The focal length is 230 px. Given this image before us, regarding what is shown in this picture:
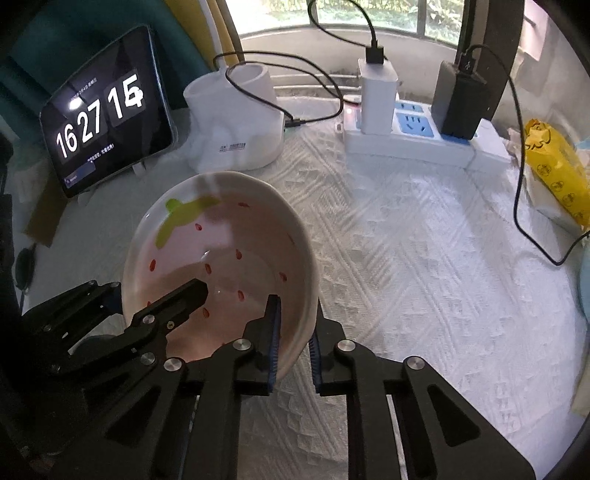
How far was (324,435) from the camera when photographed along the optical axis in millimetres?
109

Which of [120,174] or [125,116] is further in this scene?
[120,174]

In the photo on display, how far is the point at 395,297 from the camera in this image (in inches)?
5.57

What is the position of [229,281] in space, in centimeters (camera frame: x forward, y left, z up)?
(15.3, 4.3, -2.8)

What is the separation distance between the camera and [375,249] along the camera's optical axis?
15.8 centimetres

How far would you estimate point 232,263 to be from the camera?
153 millimetres

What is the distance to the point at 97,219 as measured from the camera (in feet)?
0.72

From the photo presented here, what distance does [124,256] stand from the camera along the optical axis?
0.618 feet

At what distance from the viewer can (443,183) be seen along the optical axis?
0.17 meters

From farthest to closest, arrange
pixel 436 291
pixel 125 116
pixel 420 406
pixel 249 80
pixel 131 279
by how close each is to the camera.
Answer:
pixel 125 116
pixel 249 80
pixel 436 291
pixel 131 279
pixel 420 406

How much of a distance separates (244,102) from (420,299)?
219 mm

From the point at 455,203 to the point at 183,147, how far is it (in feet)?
0.98

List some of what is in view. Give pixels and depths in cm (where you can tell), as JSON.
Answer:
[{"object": "white textured tablecloth", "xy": [424, 277], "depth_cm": 14.3}, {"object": "white holder", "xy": [236, 121], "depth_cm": 19.3}, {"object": "strawberry bowl", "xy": [221, 266], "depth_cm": 15.5}, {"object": "power strip", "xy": [412, 136], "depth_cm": 16.6}, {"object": "tablet clock", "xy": [106, 111]}, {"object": "yellow packet", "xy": [556, 166]}]

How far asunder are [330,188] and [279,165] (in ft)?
0.18

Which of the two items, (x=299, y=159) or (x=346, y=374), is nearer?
(x=346, y=374)

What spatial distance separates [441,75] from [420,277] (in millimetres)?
178

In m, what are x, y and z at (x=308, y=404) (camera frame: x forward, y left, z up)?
(0.121, -0.010, -0.106)

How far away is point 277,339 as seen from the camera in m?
0.09
